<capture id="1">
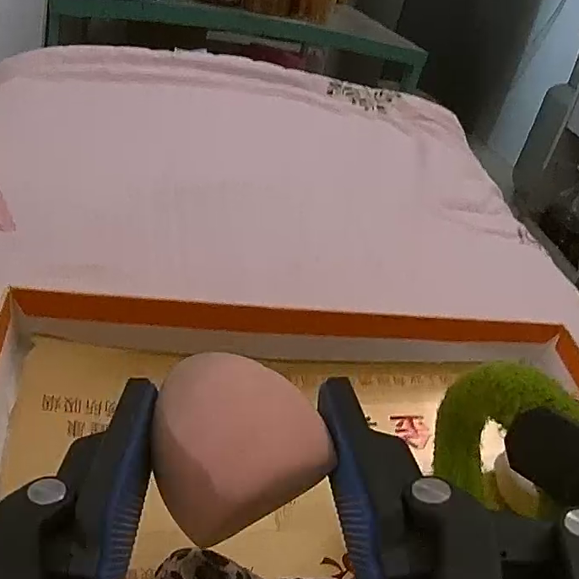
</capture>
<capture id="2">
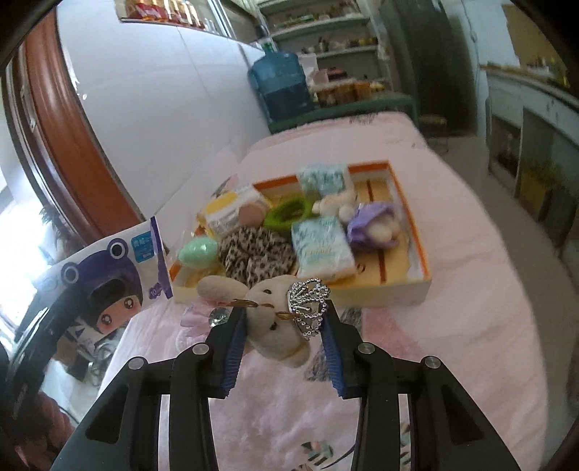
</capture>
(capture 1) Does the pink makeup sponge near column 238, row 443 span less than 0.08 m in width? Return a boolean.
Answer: True
